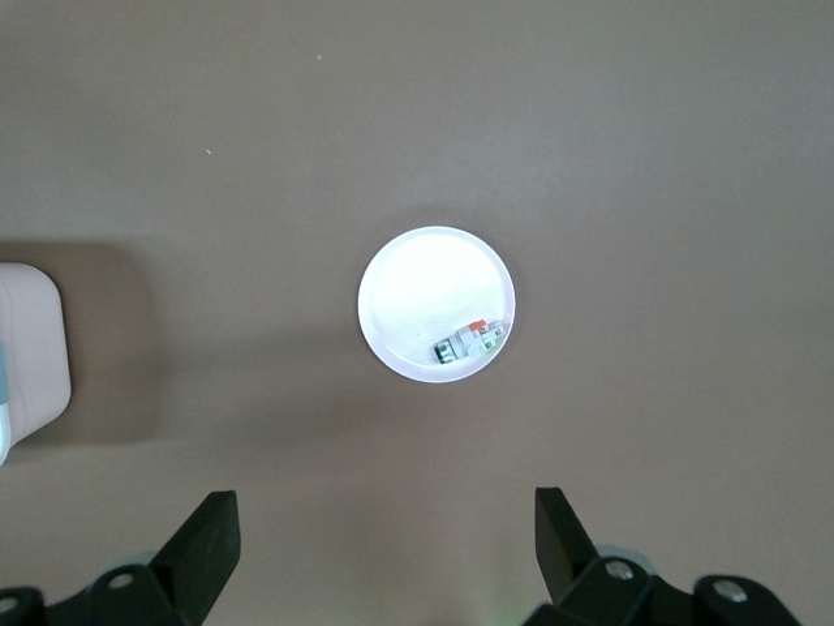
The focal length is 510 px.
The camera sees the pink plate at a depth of 60.4 centimetres.
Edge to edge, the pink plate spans 18.6 centimetres.
